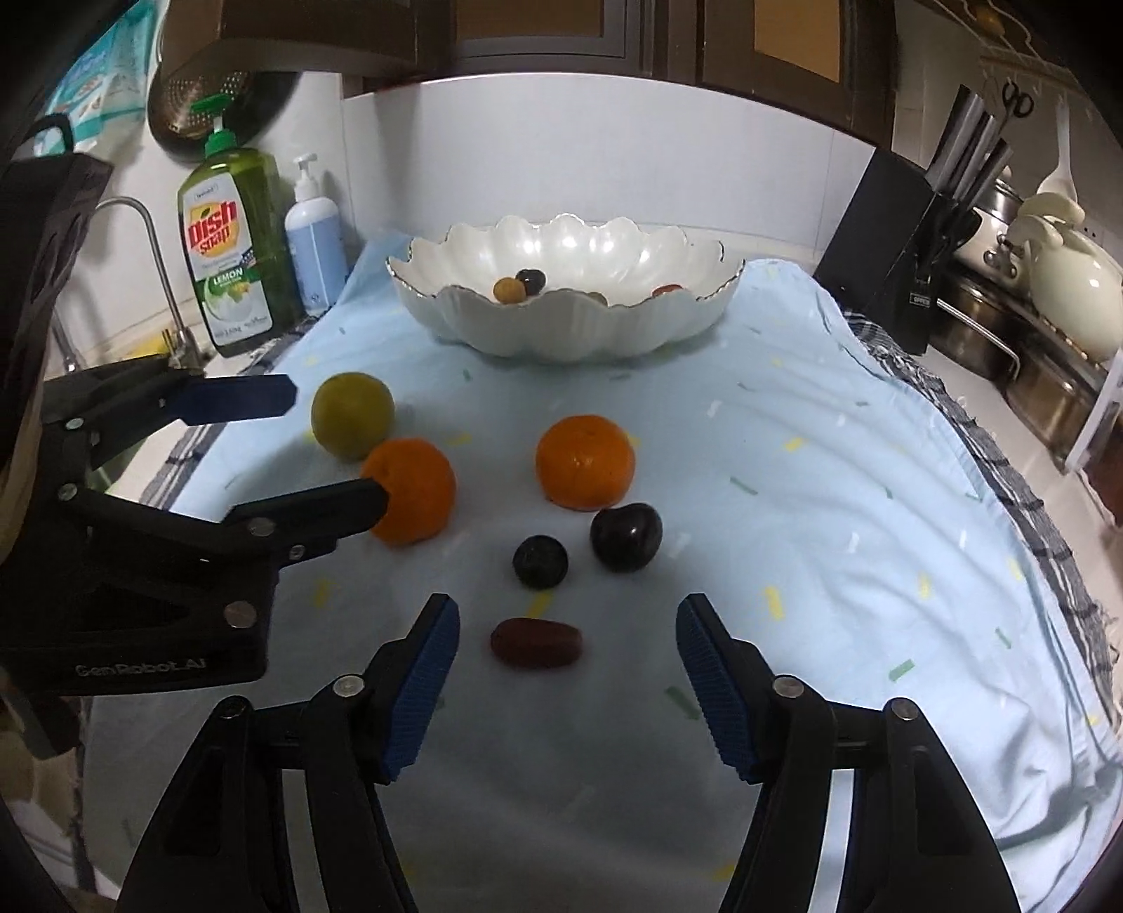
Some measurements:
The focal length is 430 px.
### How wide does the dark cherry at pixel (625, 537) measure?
About 2.8 cm.

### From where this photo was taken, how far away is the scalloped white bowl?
About 39.0 cm.

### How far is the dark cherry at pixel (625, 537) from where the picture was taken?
About 16.3 cm.

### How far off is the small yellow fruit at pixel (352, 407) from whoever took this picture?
About 19.9 cm.

